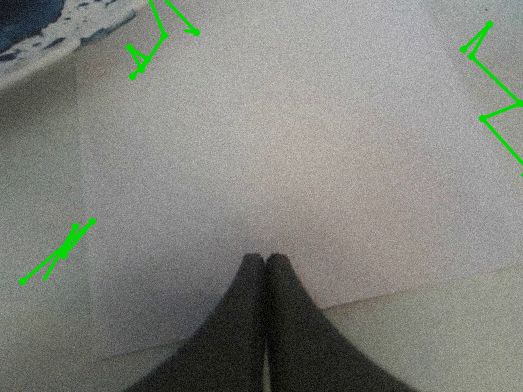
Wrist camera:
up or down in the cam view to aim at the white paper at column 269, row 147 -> Up.
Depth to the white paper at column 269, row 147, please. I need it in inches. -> About 6.2 inches.
